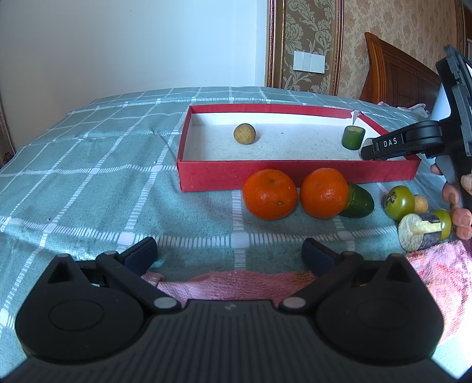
Measuring how far the green fruit near 398,204 is from the orange near 269,192, with the tape's end hooked on the green fruit near 398,204, which way does the tape run across the photo: right or left?
(1) right (2) left
Answer: 2
If someone pokes the left side of the orange near 269,192 from the camera's perspective, does it slide closer or farther with respect to the green fruit near 398,204?
(1) closer (2) farther
Answer: 1
